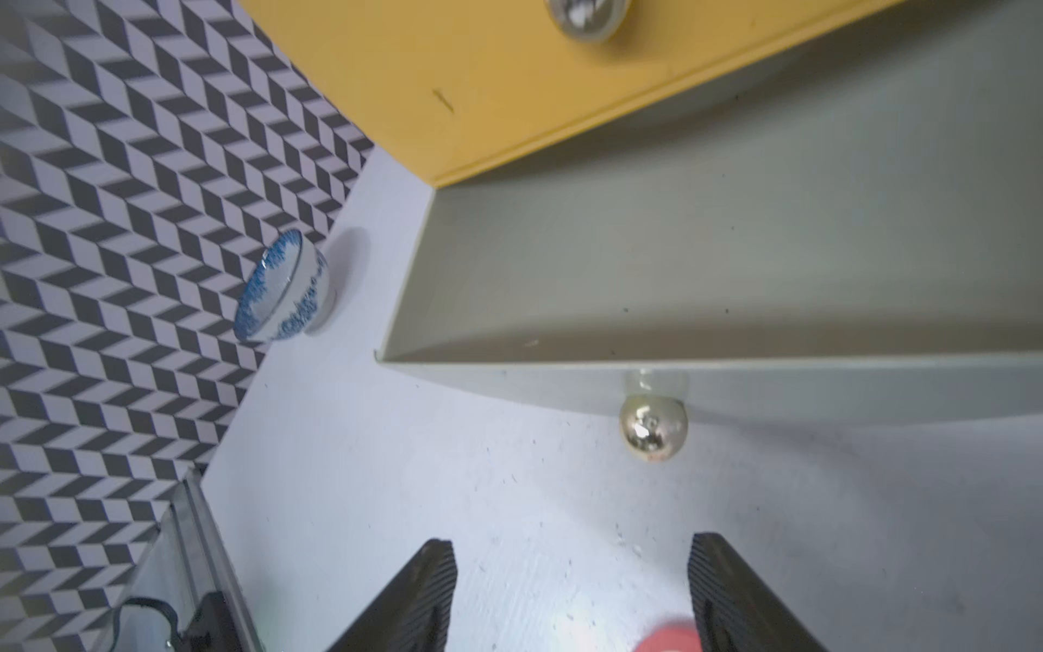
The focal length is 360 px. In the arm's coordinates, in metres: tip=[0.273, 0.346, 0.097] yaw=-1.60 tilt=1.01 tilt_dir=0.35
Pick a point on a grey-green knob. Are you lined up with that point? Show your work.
Grey-green knob: at (653, 417)
Spot straight below the gripper: (653, 540)
Gap right in the image ≈ 0.024 m
Gap up in the image ≈ 0.032 m
Image right, in the arm's axes = (cos(yaw), sin(yaw)) = (cos(-1.60), sin(-1.60)) = (-0.029, -1.000)
Image up, in the arm's axes = (-sin(yaw), cos(yaw)) = (1.000, -0.029)
Move = gap right * image right + gap up * image up = 0.024 * (-0.029, -1.000) + 0.032 * (1.000, -0.029) = (0.031, -0.025) m
Target = tip + move = (0.273, 0.346) + (0.031, -0.025) = (0.304, 0.321) m
Length of the move = sqrt(0.031^2 + (-0.025)^2) = 0.040 m
Lined up (within 0.02 m)? 0.040 >= 0.02, so no
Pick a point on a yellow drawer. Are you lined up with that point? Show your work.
Yellow drawer: at (462, 80)
Spot straight below the gripper: (653, 540)
Gap right in the image ≈ -0.011 m
Gap up in the image ≈ 0.127 m
Image right, in the arm's axes = (cos(yaw), sin(yaw)) = (cos(-1.60), sin(-1.60)) = (-0.029, -1.000)
Image up, in the arm's axes = (-sin(yaw), cos(yaw)) = (1.000, -0.029)
Move = gap right * image right + gap up * image up = -0.011 * (-0.029, -1.000) + 0.127 * (1.000, -0.029) = (0.127, 0.007) m
Target = tip + move = (0.273, 0.346) + (0.127, 0.007) = (0.400, 0.353) m
Length of the move = sqrt(0.127^2 + 0.007^2) = 0.127 m
Lined up (within 0.02 m)? 0.127 >= 0.02, so no
